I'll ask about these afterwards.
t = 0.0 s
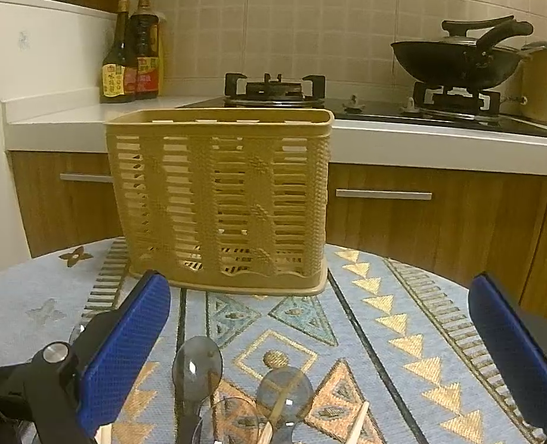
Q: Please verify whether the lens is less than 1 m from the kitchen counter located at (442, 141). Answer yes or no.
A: yes
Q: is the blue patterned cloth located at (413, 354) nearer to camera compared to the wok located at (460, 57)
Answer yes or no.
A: yes
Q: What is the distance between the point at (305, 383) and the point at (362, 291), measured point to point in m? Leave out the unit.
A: 0.118
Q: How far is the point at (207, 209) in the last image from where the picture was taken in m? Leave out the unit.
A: 0.290
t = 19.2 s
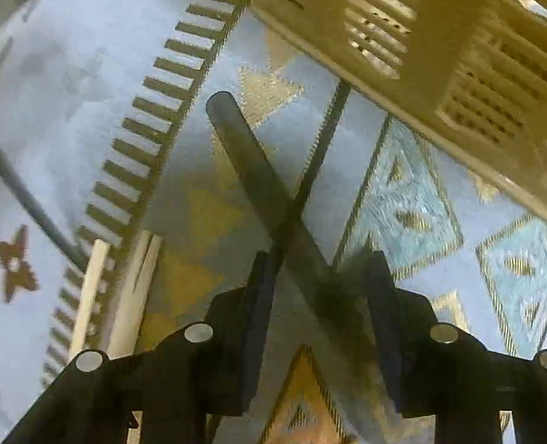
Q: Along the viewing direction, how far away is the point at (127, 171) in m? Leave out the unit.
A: 0.158
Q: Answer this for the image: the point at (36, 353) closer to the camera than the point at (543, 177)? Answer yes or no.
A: no
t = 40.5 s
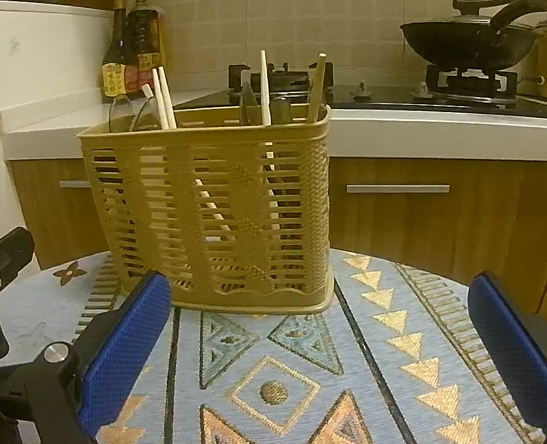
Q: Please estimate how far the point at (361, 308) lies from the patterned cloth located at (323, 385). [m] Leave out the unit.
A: 0.081
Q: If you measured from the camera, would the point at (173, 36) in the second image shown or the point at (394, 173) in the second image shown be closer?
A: point at (394, 173) in the second image shown
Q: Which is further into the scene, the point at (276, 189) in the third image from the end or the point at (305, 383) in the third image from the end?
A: point at (276, 189) in the third image from the end
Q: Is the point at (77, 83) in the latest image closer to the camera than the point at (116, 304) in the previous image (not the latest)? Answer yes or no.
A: no
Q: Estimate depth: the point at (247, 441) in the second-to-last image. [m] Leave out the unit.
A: 0.135
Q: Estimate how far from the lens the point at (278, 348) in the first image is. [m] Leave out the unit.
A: 0.256
